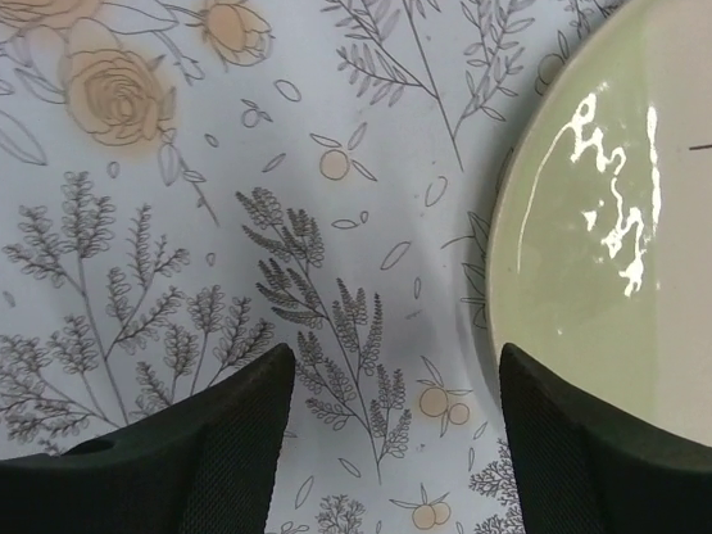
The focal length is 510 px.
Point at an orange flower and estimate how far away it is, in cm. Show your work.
Position in the image: (118, 103)
Endpoints: (78, 125), (136, 55)
Size in the image = √((136 − 78)² + (125 − 55)²) = 91 px
Actual size ≈ 2.6 cm
Distance = focal length × actual size ÷ size in the image = 510 × 2.6 ÷ 91 = 14.6 cm
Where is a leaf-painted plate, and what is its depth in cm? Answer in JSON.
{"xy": [648, 274], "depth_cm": 17.8}
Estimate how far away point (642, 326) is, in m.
0.185
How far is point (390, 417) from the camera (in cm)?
18.1
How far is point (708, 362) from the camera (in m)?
0.191
